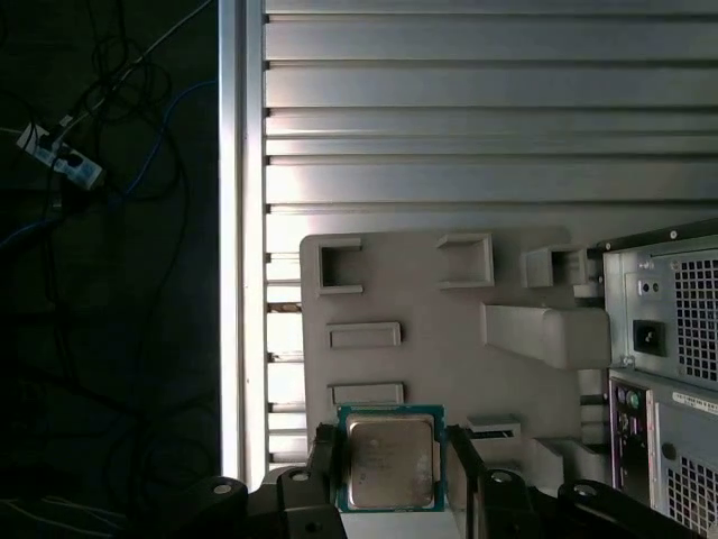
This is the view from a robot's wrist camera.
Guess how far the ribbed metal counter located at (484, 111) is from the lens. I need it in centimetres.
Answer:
36.8 cm
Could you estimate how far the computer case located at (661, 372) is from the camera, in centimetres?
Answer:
31.2 cm
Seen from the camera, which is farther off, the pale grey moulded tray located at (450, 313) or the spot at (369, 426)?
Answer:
the pale grey moulded tray located at (450, 313)
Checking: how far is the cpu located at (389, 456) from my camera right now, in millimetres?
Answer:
150 mm
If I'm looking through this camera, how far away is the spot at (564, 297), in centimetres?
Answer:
35.6 cm
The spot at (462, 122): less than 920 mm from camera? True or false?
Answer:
true
